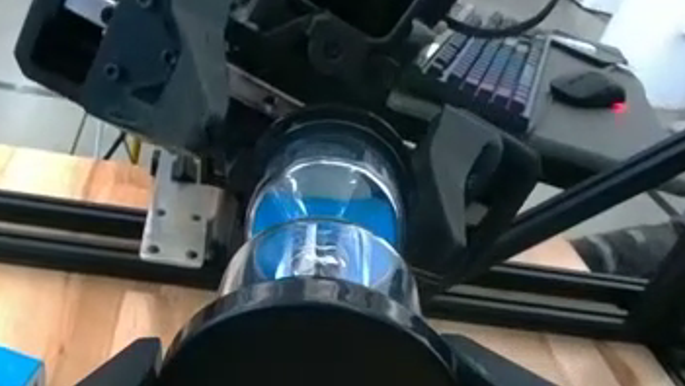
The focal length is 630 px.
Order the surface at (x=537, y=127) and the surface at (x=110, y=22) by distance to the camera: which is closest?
the surface at (x=110, y=22)
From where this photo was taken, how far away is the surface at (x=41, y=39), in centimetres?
about 19.7 centimetres
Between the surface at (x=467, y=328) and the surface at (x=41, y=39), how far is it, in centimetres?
about 42.2 centimetres
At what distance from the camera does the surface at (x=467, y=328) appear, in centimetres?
about 53.3 centimetres
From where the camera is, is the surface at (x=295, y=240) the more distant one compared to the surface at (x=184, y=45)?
no
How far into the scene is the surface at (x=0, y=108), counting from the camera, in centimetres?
about 235.7 centimetres
